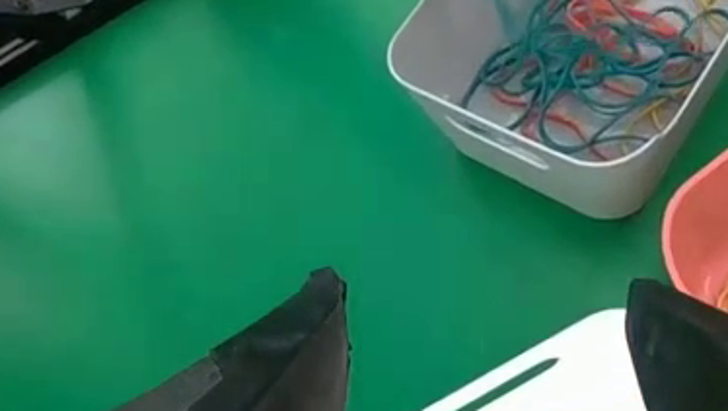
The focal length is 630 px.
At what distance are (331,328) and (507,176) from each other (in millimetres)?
275

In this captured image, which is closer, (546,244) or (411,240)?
(546,244)

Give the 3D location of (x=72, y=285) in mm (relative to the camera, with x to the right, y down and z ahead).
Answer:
(-195, 54, 449)

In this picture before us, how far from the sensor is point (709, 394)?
7.6cm

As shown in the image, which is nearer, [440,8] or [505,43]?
[440,8]

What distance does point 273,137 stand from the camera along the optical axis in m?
0.433

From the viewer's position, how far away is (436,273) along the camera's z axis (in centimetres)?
34.3

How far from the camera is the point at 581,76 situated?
1.155 ft

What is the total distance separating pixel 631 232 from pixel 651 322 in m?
0.235

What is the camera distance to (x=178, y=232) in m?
0.431

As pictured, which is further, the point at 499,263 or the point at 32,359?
the point at 32,359

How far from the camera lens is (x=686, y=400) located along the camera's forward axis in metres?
0.082

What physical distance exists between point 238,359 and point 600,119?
1.010 feet

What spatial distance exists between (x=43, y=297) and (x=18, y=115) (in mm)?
185

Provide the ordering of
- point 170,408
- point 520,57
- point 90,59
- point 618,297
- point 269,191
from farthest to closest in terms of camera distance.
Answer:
1. point 90,59
2. point 269,191
3. point 520,57
4. point 618,297
5. point 170,408

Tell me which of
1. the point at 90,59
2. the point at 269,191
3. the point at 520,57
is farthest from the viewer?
the point at 90,59

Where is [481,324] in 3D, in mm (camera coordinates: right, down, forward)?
(61, 61, 320)

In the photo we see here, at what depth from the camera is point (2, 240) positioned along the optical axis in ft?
1.632

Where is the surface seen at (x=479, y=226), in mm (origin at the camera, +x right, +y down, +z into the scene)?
(65, 12, 344)

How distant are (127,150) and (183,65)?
7.8cm

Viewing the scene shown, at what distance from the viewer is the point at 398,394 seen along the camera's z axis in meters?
0.324

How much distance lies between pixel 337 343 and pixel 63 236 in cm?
43.5

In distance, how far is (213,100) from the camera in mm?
471
